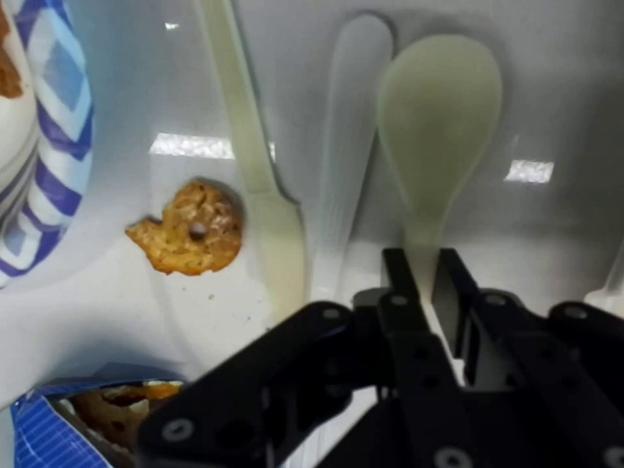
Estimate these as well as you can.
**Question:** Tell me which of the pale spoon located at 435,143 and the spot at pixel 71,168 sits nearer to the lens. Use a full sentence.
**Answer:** In the comparison between the pale spoon located at 435,143 and the spot at pixel 71,168, the closer to the camera is the spot at pixel 71,168.

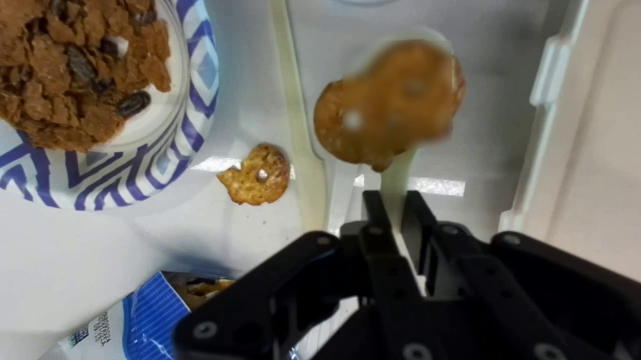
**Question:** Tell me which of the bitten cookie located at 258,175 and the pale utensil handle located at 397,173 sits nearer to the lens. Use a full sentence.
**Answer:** In the comparison between the bitten cookie located at 258,175 and the pale utensil handle located at 397,173, the closer to the camera is the pale utensil handle.

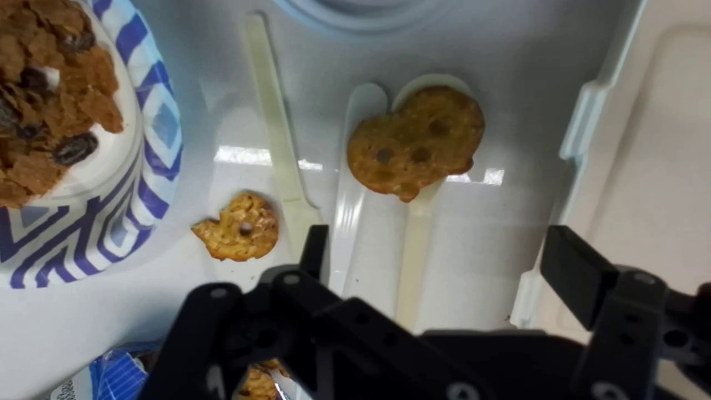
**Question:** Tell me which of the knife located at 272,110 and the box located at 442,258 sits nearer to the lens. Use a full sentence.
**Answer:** In the comparison between the knife located at 272,110 and the box located at 442,258, the closer to the camera is the knife.

